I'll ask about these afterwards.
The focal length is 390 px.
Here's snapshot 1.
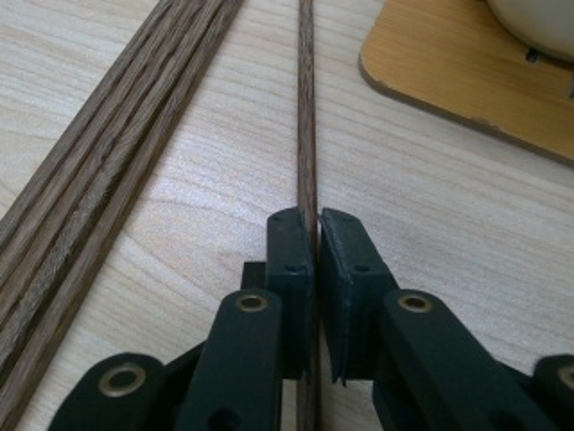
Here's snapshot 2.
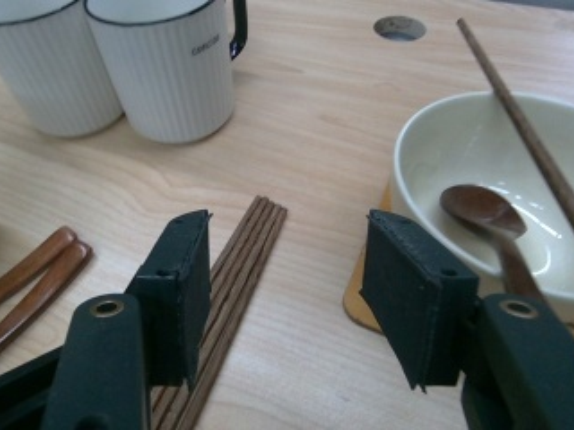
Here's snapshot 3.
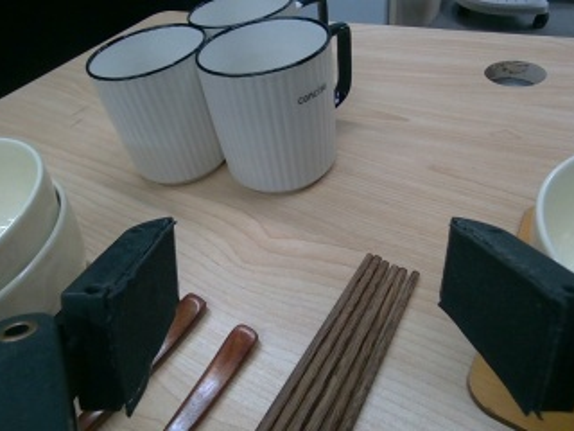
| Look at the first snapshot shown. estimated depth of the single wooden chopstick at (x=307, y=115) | 13 cm |
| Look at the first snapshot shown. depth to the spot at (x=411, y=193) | 12 cm |
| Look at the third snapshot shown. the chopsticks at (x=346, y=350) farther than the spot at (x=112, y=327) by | 13 cm |
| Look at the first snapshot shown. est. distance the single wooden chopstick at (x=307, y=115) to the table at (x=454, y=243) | 6 cm |
